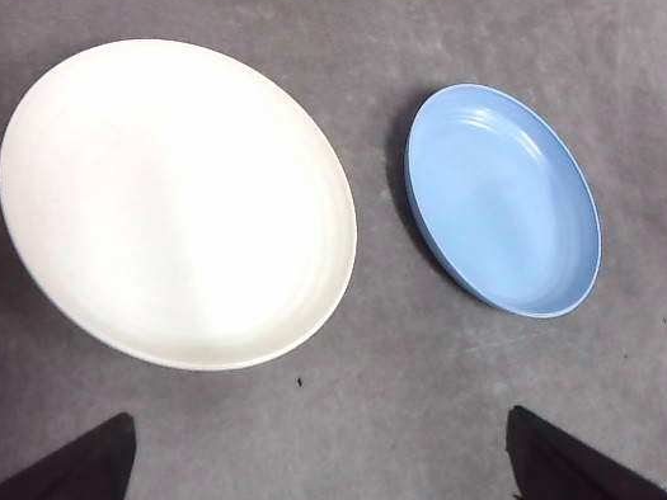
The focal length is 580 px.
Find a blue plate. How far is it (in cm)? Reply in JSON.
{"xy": [501, 201], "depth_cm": 48.3}
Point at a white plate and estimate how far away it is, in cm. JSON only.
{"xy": [177, 201], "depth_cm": 34.5}
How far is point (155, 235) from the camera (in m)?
0.33
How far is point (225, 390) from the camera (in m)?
0.33
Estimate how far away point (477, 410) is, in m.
0.41
